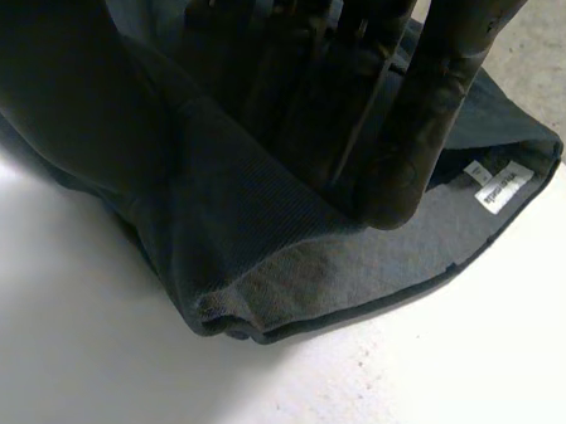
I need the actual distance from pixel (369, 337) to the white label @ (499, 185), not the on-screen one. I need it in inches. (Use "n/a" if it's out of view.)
7.5 inches

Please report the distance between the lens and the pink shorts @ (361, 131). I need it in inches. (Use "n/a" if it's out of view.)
n/a

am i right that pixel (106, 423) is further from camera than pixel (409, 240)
No

